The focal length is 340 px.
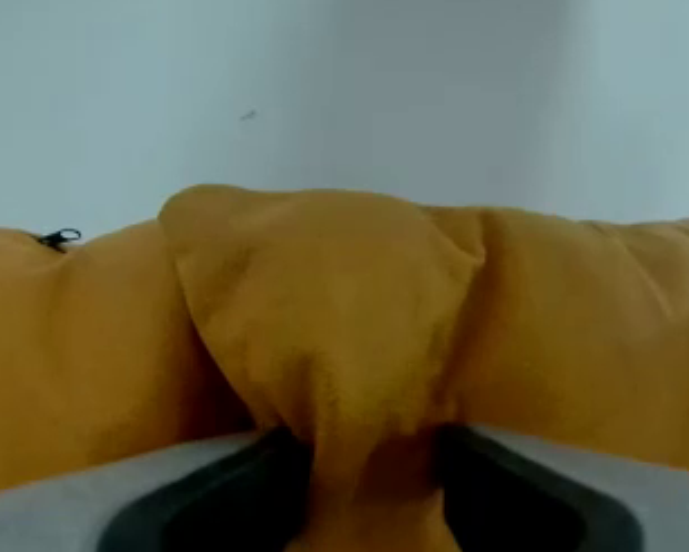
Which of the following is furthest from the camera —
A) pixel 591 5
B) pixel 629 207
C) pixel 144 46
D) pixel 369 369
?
pixel 629 207

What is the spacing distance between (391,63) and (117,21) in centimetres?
18.4

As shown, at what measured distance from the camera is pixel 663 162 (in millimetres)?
290

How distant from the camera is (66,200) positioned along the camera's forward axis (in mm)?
199

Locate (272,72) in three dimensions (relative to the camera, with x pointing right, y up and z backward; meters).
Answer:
(-0.048, 0.131, -0.198)

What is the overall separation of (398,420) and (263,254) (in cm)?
6.4

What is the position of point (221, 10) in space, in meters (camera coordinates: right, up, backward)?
(-0.081, 0.167, -0.175)

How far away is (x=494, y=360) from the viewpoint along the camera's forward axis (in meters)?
0.099

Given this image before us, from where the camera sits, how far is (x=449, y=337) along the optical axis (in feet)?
0.333

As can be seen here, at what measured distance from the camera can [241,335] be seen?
0.318ft

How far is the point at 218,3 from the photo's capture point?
0.568 ft

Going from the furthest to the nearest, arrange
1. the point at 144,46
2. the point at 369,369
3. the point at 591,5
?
the point at 591,5 > the point at 144,46 > the point at 369,369

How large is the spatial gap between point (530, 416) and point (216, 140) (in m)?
0.226

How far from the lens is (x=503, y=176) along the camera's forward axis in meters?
0.257

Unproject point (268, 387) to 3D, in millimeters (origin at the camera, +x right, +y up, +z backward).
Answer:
(-22, -32, -94)

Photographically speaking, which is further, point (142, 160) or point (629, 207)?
point (629, 207)

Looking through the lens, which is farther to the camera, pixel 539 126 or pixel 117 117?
pixel 539 126

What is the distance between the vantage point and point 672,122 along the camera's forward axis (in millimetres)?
272

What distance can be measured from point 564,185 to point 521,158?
0.199 ft

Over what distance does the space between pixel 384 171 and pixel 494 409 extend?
0.607 feet

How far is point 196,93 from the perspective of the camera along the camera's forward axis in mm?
193

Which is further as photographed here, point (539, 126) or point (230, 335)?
point (539, 126)

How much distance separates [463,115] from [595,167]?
0.534 feet
